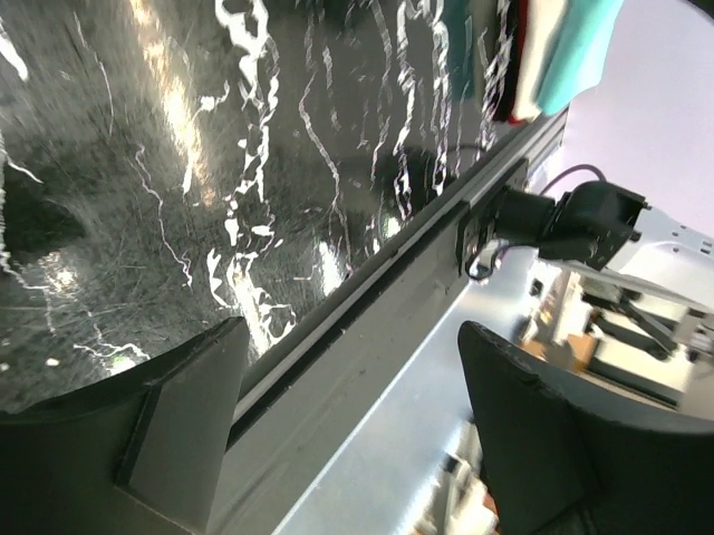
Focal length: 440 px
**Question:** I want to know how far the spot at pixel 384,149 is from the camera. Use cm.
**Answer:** Looks like 30.6 centimetres.

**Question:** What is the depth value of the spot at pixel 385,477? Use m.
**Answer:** The spot at pixel 385,477 sits about 0.522 metres away.

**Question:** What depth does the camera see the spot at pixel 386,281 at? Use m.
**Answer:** Roughly 0.376 metres.

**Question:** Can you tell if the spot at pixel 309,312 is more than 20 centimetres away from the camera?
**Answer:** Yep

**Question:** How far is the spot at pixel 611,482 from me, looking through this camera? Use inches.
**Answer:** Roughly 2.4 inches from the viewpoint.

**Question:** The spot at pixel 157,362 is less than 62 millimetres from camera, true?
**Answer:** Nope

